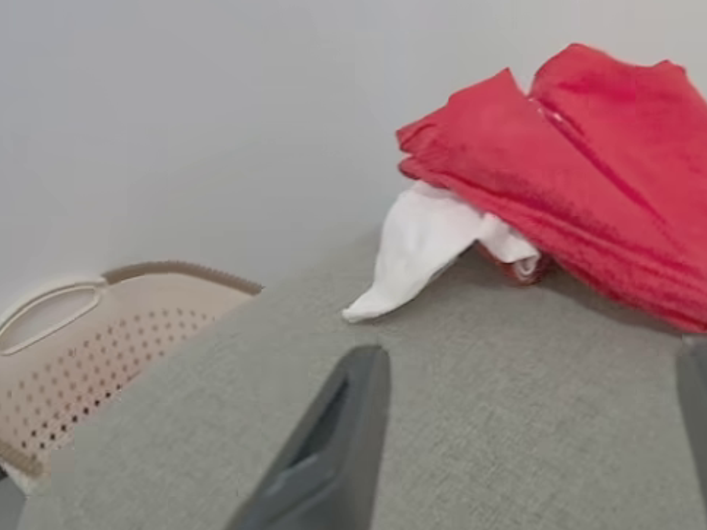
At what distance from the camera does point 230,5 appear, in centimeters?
Maybe 80.1 centimeters.
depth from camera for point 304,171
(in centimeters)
That's 96.7 centimeters.
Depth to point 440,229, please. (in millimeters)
Approximately 359 millimeters.
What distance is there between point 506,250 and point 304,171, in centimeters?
It's about 64.5 centimeters.
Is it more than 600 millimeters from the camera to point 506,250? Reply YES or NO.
NO
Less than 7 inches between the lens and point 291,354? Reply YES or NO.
NO
